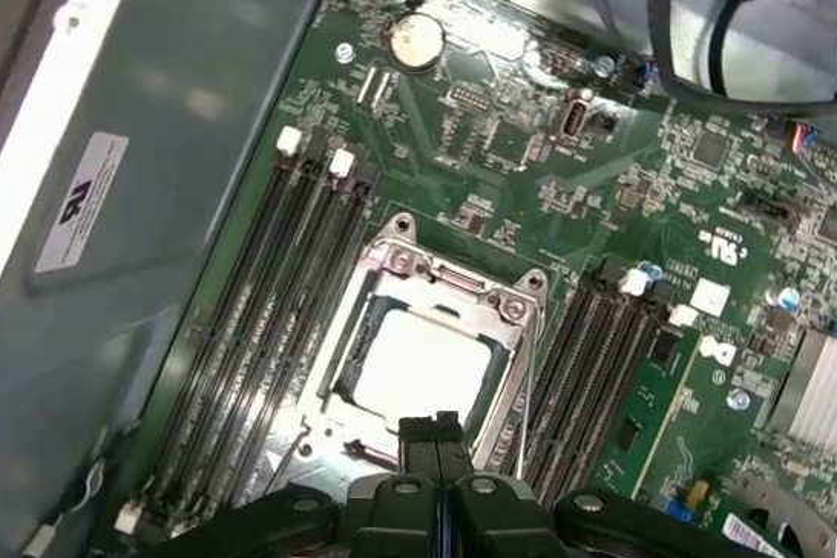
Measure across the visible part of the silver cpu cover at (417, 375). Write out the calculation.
Actual size: about 7.6 cm
Endpoints: (383, 457), (463, 267)
Size in the image = sqrt((463 - 383)^2 + (457 - 267)^2) = 206 px
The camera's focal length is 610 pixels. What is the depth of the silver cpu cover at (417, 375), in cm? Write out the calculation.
Depth = focal length * actual size / size in the image = 610 * 7.6 / 206 = 22.5 cm
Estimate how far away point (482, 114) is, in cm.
23.5
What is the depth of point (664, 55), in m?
0.20
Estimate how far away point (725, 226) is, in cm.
23.7
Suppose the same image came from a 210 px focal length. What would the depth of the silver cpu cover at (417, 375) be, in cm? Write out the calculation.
Depth = focal length * actual size / size in the image = 210 * 7.6 / 206 = 7.7 cm
